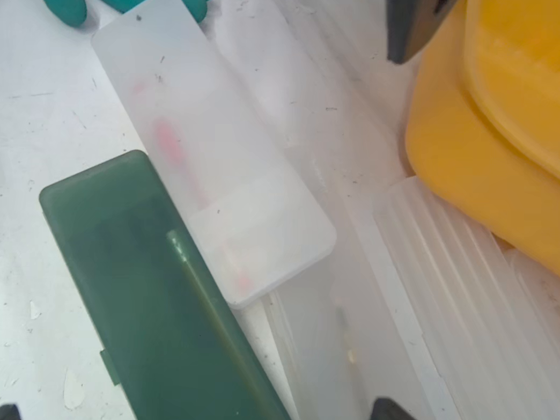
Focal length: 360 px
How far away from the viewer does the surface at 13,240 sit, in cm? Round it. The camera is 18 cm from the surface at 13,240.
Of the two, the dark green pencil case seen at 178,347 and the surface at 269,124, which is closest to the camera? The dark green pencil case seen at 178,347, I think.
Depth of the surface at 301,94 from the viewer, in cm? Round it. 32 cm or so.
Between the surface at 352,0 and the surface at 352,275, which is further from where the shot was taken? My answer is the surface at 352,0.
Is the surface at 293,344 nearer to the camera than the surface at 558,110, or the other way round? The surface at 293,344 is in front.
